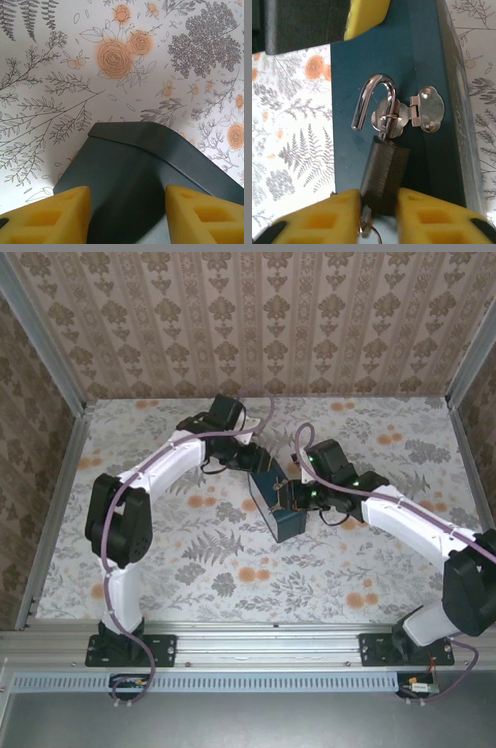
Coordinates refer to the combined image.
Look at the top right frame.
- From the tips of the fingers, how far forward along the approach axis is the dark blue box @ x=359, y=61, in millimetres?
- 57 millimetres
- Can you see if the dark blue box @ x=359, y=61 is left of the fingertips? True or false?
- true
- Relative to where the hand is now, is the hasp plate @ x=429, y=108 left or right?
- right
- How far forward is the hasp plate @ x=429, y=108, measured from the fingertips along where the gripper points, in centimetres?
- 2.1 centimetres
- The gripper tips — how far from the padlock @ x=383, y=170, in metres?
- 0.017 metres
